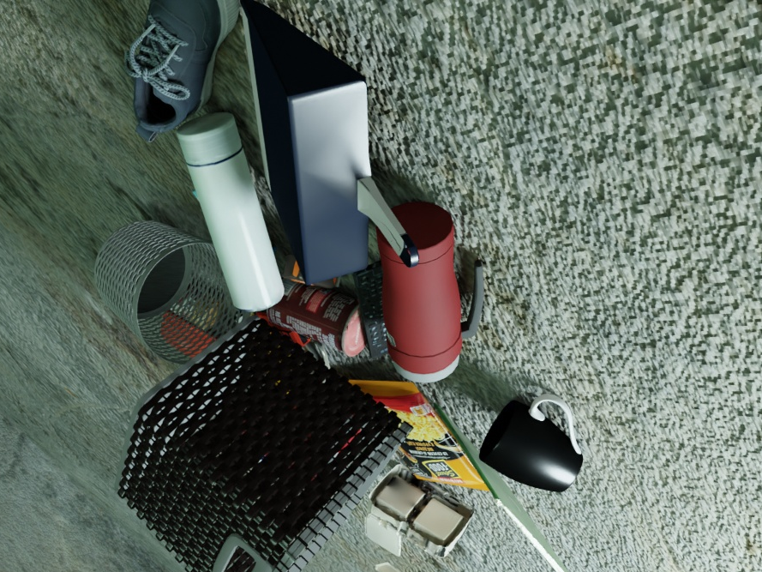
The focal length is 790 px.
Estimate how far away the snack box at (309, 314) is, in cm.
98.7
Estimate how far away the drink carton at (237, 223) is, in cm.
97.2
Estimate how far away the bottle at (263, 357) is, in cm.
115.6
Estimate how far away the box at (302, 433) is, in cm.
119.5
